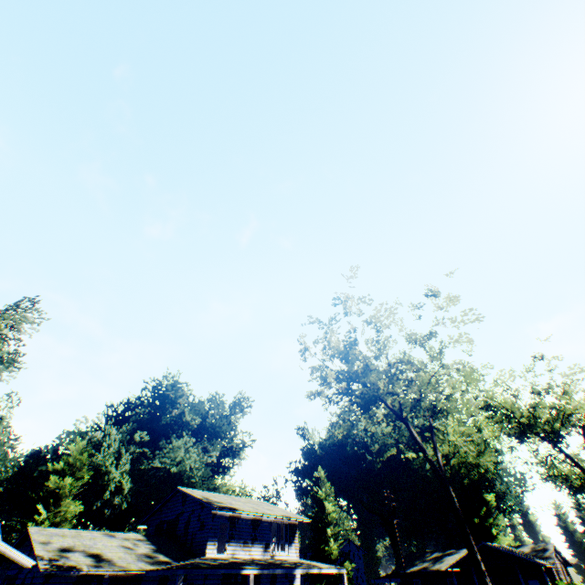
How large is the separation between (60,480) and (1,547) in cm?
2560

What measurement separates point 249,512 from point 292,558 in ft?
23.7

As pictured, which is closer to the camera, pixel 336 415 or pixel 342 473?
pixel 342 473

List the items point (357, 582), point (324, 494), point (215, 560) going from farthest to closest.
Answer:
1. point (357, 582)
2. point (324, 494)
3. point (215, 560)

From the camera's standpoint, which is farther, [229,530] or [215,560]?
[229,530]

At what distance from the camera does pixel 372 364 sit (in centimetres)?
2469

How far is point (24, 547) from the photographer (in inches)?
768

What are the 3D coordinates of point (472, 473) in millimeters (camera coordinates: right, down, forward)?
(13644, 13783, 22219)

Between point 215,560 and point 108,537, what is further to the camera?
point 108,537

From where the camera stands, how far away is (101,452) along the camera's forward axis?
37.2 meters

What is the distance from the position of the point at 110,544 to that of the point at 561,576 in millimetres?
52308

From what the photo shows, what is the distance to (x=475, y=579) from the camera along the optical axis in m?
35.4

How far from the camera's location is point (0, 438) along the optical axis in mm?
74188

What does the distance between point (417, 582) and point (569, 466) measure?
32707 millimetres

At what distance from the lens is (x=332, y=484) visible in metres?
71.2

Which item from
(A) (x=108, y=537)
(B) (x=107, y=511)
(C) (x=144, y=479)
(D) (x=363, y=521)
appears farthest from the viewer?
(D) (x=363, y=521)

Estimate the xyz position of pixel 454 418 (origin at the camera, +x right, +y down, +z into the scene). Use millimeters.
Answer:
(12905, 9997, 23266)

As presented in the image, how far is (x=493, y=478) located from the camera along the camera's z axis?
6481 cm

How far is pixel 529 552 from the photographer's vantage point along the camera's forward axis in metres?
38.4

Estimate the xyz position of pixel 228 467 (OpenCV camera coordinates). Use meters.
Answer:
(-9.71, 26.39, 44.09)

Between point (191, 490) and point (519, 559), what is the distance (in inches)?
1514

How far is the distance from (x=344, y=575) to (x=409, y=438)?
169 feet

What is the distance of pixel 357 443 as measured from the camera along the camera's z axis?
67812mm
